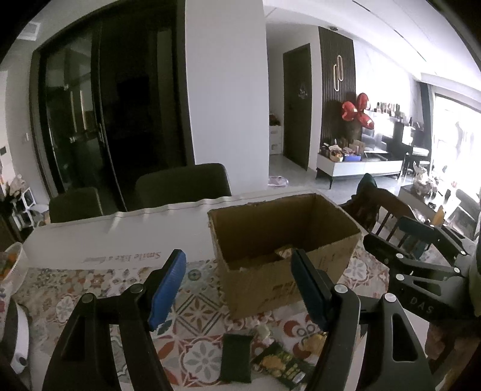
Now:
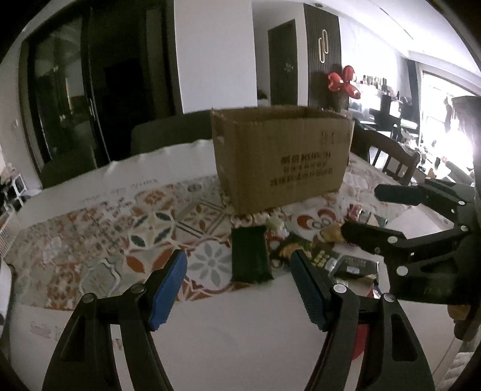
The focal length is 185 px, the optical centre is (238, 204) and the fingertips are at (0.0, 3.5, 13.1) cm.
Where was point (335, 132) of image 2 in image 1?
[336, 253]
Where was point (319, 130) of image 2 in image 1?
[318, 257]
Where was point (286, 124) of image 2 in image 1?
[281, 266]
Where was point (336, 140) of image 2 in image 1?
[336, 257]
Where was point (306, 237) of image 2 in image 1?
[287, 346]
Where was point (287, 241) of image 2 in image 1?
[269, 351]
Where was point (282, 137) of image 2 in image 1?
[274, 275]
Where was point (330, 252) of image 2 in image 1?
[302, 365]
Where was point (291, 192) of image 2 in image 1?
[283, 300]
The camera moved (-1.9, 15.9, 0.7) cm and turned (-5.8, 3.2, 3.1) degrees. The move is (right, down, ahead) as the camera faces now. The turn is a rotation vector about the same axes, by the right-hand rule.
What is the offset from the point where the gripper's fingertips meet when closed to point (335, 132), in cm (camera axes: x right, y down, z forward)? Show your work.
Match in image 1: (336, 253)
Lens distortion: too large to triangulate
Depth ≈ 25.7 cm
Right of the camera ≈ 15.9 cm
Down from the camera ≈ -11.8 cm
Offset = (right, down, depth) - fingertips = (15.9, -11.8, 25.7) - (0.0, 3.5, 13.1) = (15.9, -15.3, 12.6) cm
Would the fingertips close on that exact spot? no
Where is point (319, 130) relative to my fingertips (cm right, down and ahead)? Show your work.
Match in image 1: (318, 257)
Lens distortion: too large to triangulate
Depth ≈ 24.6 cm
Right of the camera ≈ 12.3 cm
Down from the camera ≈ -11.3 cm
Offset = (right, down, depth) - fingertips = (12.3, -11.3, 24.6) - (0.0, 3.5, 13.1) = (12.3, -14.8, 11.5) cm
Would the fingertips close on that exact spot? no
